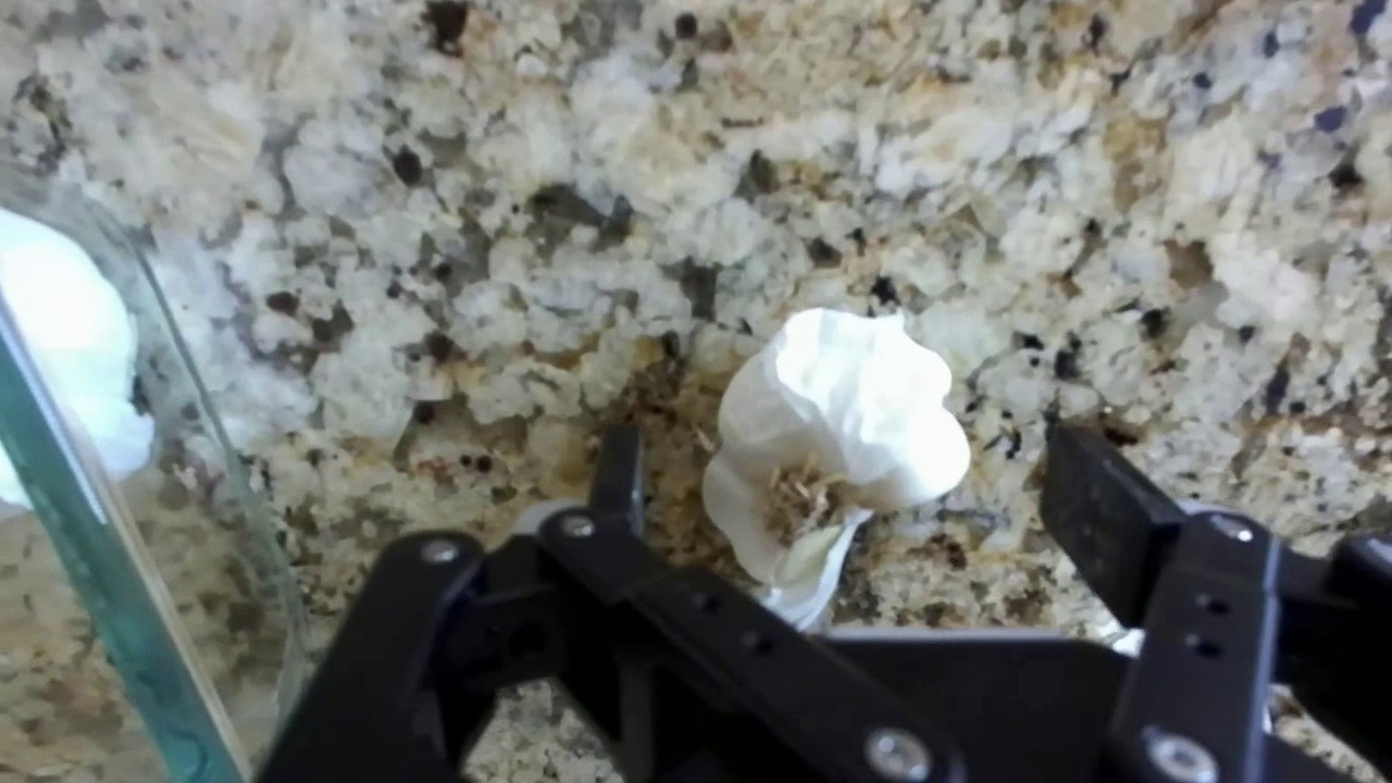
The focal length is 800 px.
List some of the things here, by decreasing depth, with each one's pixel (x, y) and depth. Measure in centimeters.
- white garlic bulb: [74, 324]; 14.7 cm
- white garlic bulb: [842, 419]; 13.4 cm
- clear glass container: [152, 617]; 12.3 cm

